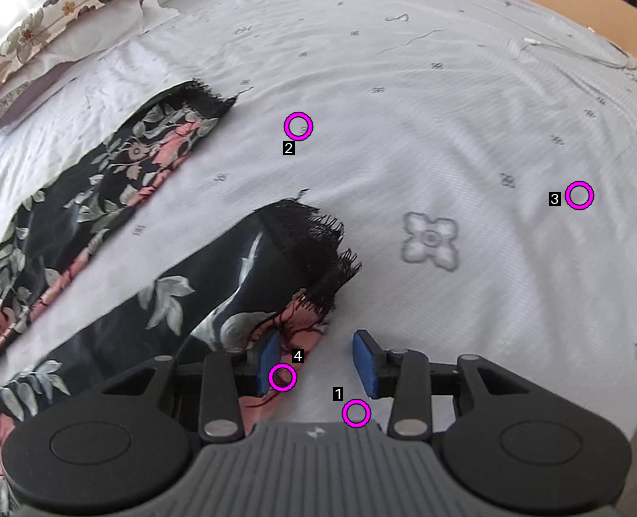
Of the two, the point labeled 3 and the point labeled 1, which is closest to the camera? the point labeled 1
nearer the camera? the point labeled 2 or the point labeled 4 the point labeled 4
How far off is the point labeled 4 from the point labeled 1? 4.0 centimeters
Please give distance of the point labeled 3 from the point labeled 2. 23.4 centimeters
